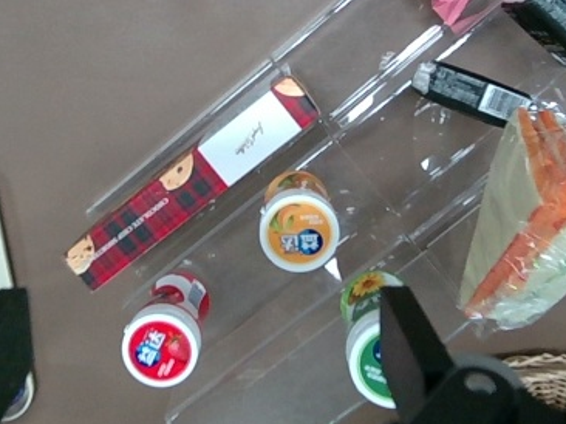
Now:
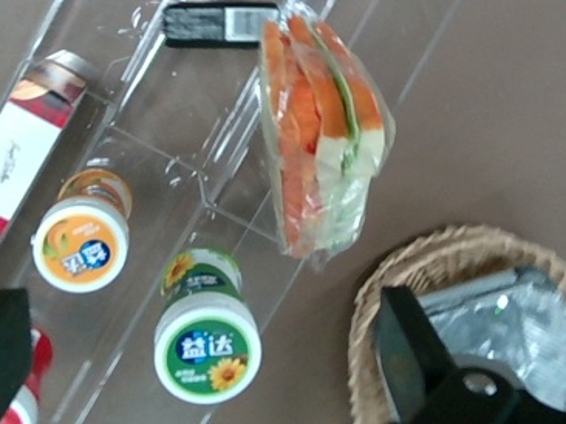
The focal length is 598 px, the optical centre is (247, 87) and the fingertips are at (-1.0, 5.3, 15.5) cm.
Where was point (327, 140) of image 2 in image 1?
out of view
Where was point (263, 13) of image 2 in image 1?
[518, 99]
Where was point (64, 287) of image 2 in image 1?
[273, 259]
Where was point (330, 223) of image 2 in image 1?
[519, 298]
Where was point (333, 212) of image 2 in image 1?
[529, 290]
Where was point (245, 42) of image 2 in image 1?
[493, 117]
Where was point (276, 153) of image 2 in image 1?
[519, 218]
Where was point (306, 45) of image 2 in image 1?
[562, 140]
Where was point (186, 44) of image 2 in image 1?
[441, 100]
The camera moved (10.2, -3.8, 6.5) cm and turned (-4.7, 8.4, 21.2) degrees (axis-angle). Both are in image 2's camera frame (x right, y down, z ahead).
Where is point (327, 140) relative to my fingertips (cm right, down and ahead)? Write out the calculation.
Same point in image 1: out of view, so can't triangulate
Estimated depth ≈ 27.4 cm
Right of the camera = (x − centre x) × depth ÷ focal length = (327 − 247) × 27.4 ÷ 598 = 3.7 cm
Down from the camera = (y − centre y) × depth ÷ focal length = (140 − 87) × 27.4 ÷ 598 = 2.4 cm
From the fingertips = (right, down, depth) − fingertips = (3.7, 2.4, 27.4) − (-1.0, 5.3, 15.5) = (4.7, -2.9, 11.9) cm
Between the fingers? no
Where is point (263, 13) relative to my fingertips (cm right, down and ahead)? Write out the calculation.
Same point in image 1: (518, 99)
Lens distortion: small
Without the rotation = (518, 99) rotated by (4.7, -8.4, -21.2) degrees = (400, -27)
Disparity in x = 400 − 263 = 137 px
Pixels from centre = 400 − 247 = 153 px
Depth = (focal length × move right − pixels from centre × move ahead) ÷ disparity = (598 × 10.2 − 153 × 6.5) ÷ 137 = (6099.6 − 994.5) ÷ 137 = 5105.1 ÷ 137 = 37.3 cm
Right of the camera = (x − centre x) × depth ÷ focal length = (263 − 247) × 37.3 ÷ 598 = 1.0 cm
Down from the camera = (y − centre y) × depth ÷ focal length = (13 − 87) × 37.3 ÷ 598 = -4.6 cm
From the fingertips = (right, down, depth) − fingertips = (1.0, -4.6, 37.3) − (-1.0, 5.3, 15.5) = (2.0, -9.9, 21.8) cm
Between the fingers? no
